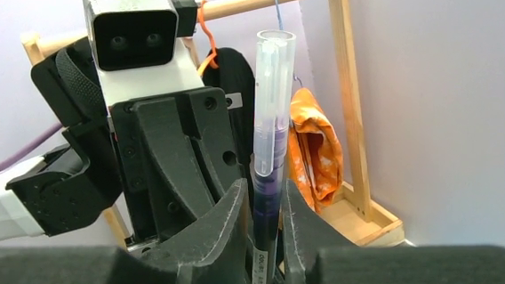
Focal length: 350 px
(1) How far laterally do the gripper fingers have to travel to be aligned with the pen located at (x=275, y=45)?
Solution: 0.5cm right.
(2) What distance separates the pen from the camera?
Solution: 9.7cm.
